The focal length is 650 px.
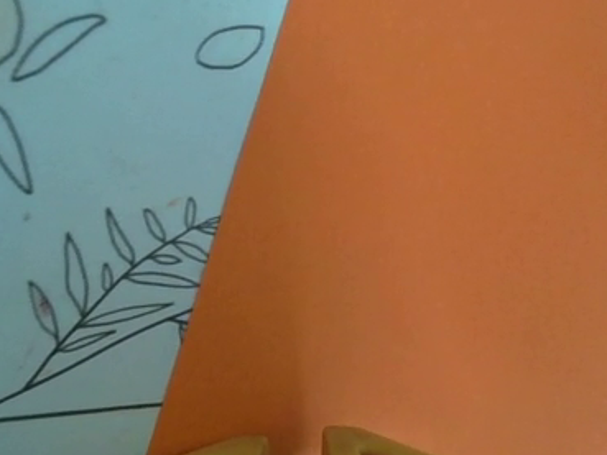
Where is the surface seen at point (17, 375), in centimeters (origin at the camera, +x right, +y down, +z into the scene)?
(-2.9, 1.5, 6.5)

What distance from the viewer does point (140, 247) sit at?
69 mm

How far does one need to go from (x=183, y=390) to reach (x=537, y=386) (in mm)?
72

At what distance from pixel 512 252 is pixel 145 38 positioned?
6.9 centimetres

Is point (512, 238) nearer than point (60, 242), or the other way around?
point (60, 242)

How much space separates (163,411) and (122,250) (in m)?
0.023

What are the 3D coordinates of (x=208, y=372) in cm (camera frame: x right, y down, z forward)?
(-1.2, 1.8, 8.1)

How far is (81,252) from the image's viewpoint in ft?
0.213

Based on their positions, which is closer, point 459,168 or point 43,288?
point 43,288

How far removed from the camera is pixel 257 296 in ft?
0.265

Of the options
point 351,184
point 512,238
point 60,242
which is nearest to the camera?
point 60,242

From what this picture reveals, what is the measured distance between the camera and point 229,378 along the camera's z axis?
83 millimetres

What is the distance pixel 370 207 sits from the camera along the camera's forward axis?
3.39 inches

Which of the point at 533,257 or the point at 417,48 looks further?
the point at 533,257

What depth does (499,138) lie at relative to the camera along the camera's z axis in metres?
0.096

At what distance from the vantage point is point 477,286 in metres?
0.103

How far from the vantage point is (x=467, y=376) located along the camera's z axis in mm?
109

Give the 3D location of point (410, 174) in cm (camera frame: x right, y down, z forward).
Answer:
(1.4, -0.7, 8.8)

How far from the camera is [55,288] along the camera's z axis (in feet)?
0.211

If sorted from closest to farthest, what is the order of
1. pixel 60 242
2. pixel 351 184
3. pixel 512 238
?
1. pixel 60 242
2. pixel 351 184
3. pixel 512 238

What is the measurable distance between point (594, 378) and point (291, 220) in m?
0.085
